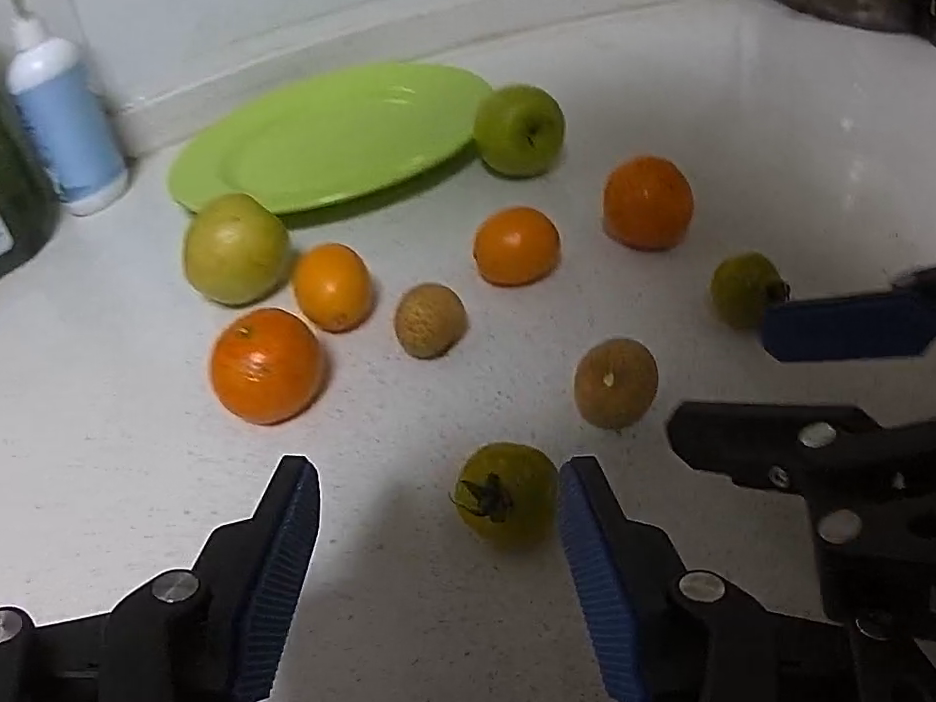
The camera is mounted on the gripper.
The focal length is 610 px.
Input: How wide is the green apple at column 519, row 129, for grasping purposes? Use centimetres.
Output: 4.8 cm
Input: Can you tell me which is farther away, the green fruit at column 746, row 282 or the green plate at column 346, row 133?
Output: the green plate
